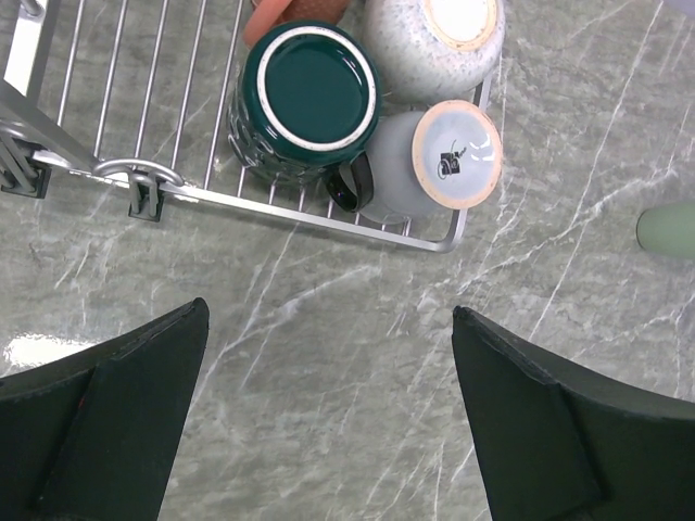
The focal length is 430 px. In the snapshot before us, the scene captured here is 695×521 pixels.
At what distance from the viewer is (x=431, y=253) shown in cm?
42.0

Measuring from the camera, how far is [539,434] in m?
0.08

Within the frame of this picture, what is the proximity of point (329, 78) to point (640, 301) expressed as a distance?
1.666 feet

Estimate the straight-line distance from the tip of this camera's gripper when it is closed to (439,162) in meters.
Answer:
0.15

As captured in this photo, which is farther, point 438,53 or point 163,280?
point 163,280

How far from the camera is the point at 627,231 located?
1.703 feet

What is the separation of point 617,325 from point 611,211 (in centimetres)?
14.2

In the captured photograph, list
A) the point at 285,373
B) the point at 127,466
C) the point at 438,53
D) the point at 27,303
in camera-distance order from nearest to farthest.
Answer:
the point at 127,466
the point at 438,53
the point at 27,303
the point at 285,373

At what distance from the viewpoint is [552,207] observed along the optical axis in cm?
47.3

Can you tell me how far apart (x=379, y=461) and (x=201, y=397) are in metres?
0.18

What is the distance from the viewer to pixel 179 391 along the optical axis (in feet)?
0.41

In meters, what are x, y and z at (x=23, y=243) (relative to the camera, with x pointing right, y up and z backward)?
(-0.230, 0.014, -0.300)

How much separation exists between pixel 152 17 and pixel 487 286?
0.39 meters

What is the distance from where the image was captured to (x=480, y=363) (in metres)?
0.12

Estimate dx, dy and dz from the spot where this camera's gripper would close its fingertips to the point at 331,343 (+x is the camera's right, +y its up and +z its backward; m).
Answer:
(-0.007, -0.056, -0.240)

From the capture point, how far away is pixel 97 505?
0.279 ft

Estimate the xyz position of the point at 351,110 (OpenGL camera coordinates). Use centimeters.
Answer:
(0.3, 8.8, -24.5)

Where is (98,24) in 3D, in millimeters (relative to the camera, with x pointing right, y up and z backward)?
(-181, 174, -307)

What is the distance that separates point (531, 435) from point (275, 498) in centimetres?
35.7

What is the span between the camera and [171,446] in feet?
0.39

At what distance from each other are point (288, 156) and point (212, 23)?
0.577 ft

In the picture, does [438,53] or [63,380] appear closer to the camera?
[63,380]

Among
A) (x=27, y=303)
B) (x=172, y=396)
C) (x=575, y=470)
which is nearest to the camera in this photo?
(x=575, y=470)

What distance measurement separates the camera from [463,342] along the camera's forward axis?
0.14 meters

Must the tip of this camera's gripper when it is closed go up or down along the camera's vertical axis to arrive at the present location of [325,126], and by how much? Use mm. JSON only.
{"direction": "up", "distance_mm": 95}

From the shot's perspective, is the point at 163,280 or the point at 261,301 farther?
the point at 261,301

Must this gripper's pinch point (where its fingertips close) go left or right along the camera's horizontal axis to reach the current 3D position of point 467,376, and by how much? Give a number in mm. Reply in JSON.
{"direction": "right", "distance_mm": 44}
